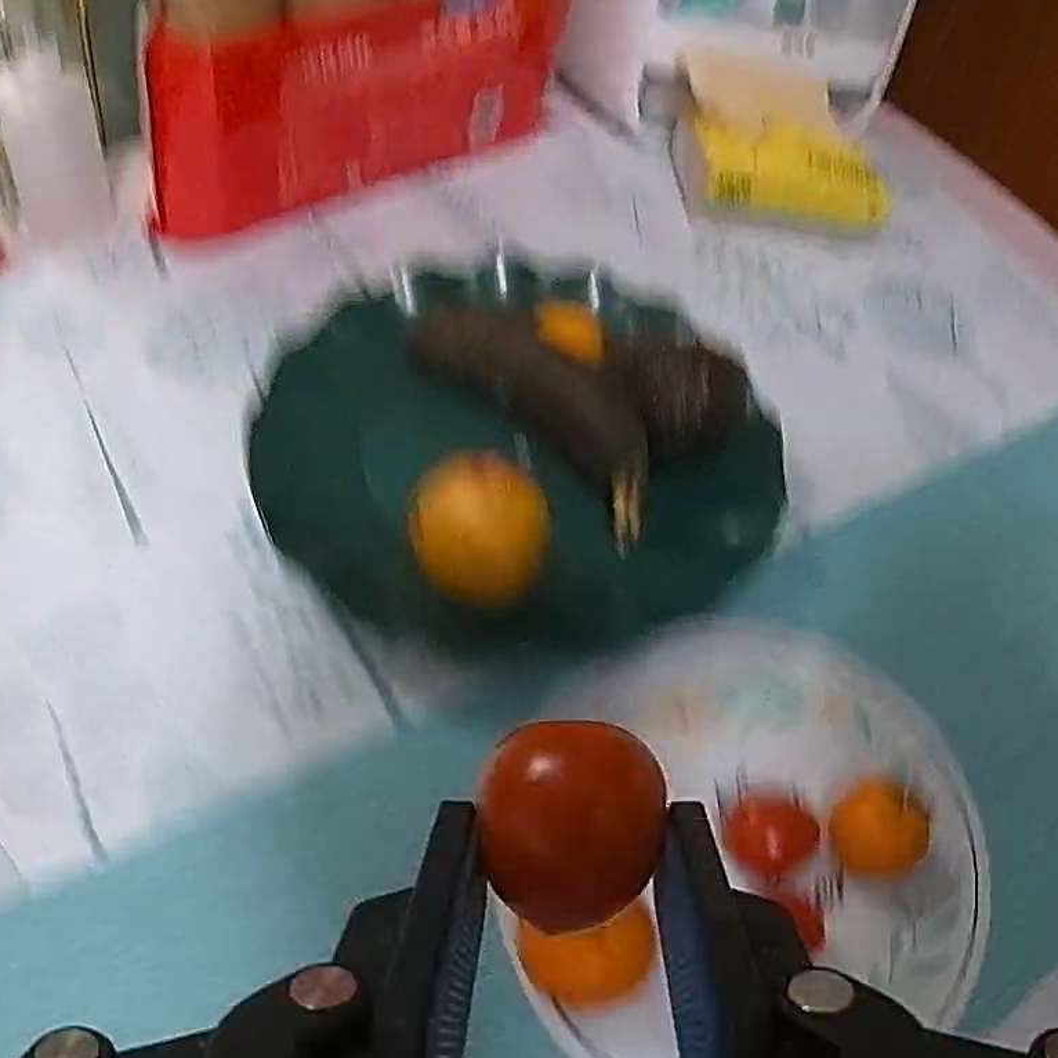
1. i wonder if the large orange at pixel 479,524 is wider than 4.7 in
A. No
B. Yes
A. No
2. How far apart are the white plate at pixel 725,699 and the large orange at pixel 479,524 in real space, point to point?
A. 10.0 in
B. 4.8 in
B. 4.8 in
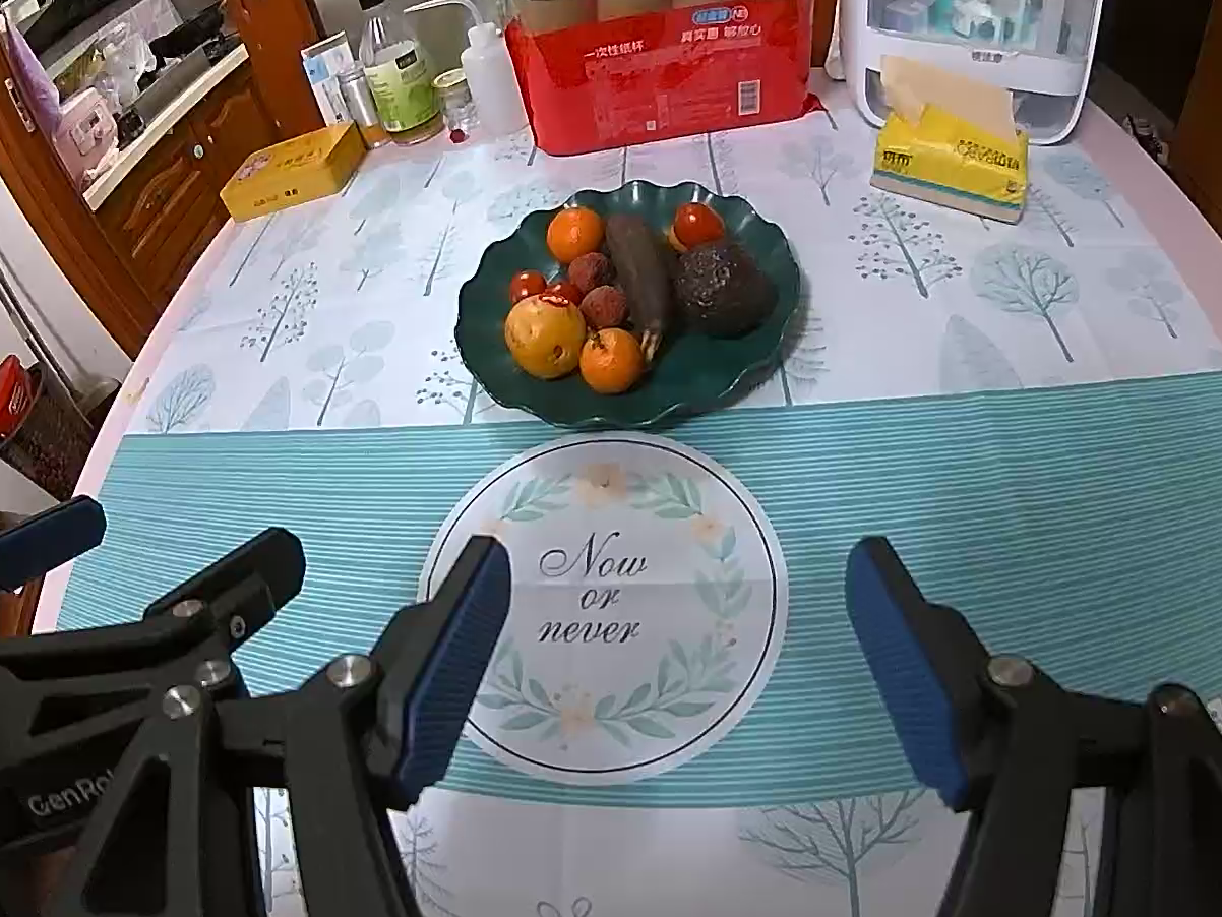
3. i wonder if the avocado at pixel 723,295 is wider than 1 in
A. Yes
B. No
A. Yes
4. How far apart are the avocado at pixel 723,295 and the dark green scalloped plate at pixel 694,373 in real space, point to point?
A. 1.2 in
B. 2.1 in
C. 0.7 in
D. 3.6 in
B. 2.1 in
